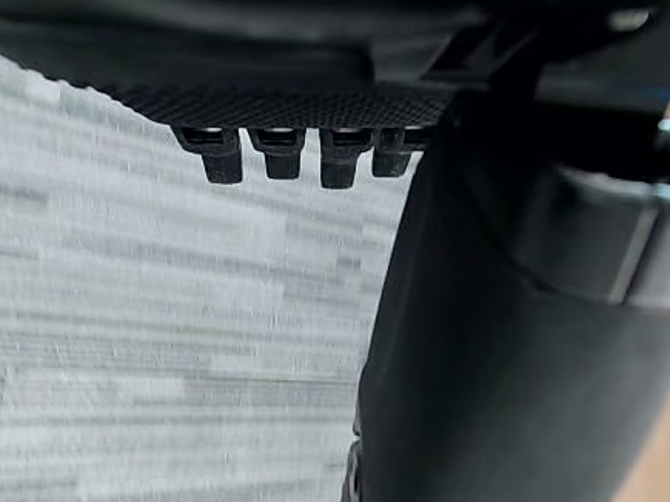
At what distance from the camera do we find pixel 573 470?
0.06m

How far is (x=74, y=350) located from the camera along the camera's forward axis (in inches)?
19.98

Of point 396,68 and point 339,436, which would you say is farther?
point 339,436

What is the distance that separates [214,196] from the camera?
2.092 ft

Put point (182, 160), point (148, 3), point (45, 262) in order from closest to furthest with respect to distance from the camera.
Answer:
1. point (148, 3)
2. point (45, 262)
3. point (182, 160)

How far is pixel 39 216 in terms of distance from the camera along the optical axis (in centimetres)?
50.6

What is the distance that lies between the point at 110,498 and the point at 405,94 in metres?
0.60

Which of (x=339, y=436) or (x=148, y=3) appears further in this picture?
(x=339, y=436)

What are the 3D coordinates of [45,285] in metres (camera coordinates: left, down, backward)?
(0.326, 0.039, -0.499)

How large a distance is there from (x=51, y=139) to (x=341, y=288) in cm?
45.1

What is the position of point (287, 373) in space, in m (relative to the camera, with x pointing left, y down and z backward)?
(0.070, 0.178, -0.664)

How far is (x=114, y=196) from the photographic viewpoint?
1.831ft

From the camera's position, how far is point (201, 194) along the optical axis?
0.63 metres

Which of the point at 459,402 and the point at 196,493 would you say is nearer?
the point at 459,402

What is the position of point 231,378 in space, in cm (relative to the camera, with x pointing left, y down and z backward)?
(14.0, 17.2, -61.3)

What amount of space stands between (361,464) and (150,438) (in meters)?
0.56

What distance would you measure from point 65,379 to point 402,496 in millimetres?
546

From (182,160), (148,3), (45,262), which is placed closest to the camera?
(148,3)

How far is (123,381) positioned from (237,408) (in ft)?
0.51

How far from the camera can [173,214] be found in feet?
1.96

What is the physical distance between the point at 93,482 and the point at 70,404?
9.2cm

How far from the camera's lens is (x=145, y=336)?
55.5 cm

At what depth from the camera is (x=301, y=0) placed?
0.146 feet
